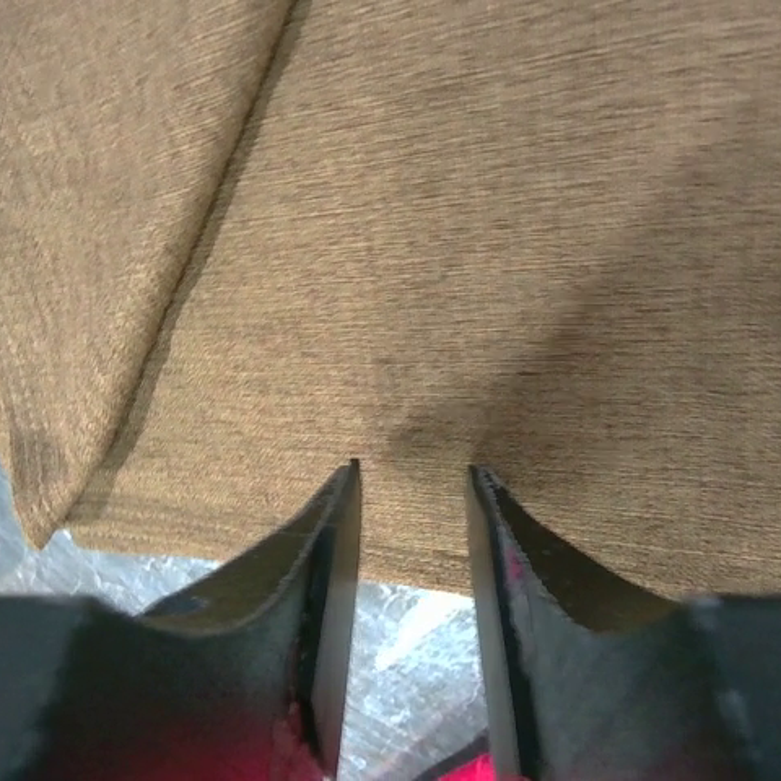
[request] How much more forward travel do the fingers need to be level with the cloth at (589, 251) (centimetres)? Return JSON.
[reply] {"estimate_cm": 1.8}
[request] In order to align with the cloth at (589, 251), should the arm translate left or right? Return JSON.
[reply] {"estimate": "right"}
